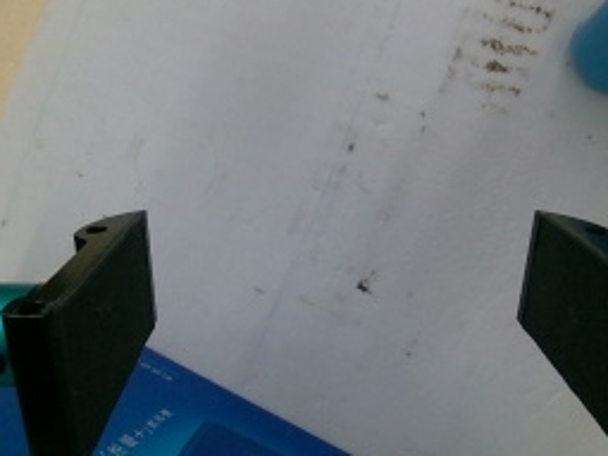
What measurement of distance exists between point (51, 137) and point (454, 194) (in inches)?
9.44

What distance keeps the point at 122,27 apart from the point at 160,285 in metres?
0.155

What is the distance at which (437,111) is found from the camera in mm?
279

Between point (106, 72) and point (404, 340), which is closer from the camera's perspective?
point (404, 340)

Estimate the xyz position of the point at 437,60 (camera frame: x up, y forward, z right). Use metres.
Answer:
(0.090, 0.280, 0.072)

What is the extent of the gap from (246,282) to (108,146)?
4.59 inches

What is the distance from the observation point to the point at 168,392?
0.839ft

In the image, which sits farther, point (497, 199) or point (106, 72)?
point (106, 72)

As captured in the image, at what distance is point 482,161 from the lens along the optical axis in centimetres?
27.5

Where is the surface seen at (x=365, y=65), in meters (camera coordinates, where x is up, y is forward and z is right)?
(0.089, 0.285, 0.034)

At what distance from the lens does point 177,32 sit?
301 millimetres

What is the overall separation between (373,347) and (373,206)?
3.01 inches

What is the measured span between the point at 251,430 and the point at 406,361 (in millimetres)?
89

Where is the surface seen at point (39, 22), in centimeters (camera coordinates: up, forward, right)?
(12.7, 31.5, -16.3)

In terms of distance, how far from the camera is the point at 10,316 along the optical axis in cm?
6.8

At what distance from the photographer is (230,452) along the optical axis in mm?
222

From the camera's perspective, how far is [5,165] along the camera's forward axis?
317 mm

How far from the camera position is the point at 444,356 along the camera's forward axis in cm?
27.6

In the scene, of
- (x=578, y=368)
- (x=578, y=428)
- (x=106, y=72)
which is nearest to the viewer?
(x=578, y=368)

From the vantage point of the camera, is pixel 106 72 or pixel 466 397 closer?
pixel 466 397

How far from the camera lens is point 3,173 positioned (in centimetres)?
31.7

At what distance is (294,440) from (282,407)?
27mm

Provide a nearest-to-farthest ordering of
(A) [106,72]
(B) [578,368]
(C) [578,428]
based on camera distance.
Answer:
(B) [578,368] < (C) [578,428] < (A) [106,72]
